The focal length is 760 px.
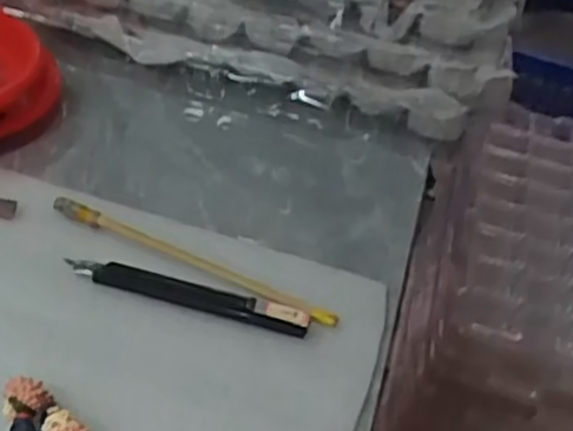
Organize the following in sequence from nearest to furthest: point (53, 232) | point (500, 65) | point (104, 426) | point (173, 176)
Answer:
point (104, 426), point (53, 232), point (173, 176), point (500, 65)

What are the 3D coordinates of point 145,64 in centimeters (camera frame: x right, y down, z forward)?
(-11.0, -11.8, 58.9)

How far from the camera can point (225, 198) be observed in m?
0.51

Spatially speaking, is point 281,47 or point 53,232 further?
point 281,47

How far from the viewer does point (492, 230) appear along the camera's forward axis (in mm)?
781

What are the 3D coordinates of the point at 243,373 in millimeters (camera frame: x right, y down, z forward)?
(-22, 81, 382)

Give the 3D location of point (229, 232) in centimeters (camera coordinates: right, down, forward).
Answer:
(-3.6, 1.0, 47.5)

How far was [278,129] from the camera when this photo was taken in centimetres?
58.8

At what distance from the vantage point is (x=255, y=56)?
57.1cm

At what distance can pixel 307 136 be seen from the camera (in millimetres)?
590

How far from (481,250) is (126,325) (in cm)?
45.9

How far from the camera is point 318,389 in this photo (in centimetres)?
38.9

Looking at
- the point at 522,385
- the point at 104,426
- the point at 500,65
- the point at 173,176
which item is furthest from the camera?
the point at 522,385

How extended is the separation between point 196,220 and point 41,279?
108 mm

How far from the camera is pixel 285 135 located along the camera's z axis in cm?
58.8

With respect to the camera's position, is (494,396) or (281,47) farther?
(494,396)

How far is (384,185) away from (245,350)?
0.21m

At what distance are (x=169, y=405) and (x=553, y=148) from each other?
688mm

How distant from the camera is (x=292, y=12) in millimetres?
574

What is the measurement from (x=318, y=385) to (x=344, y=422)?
0.94 inches

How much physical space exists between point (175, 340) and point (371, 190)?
21.8 cm

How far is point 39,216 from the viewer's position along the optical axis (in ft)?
1.46

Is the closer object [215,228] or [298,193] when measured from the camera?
[215,228]
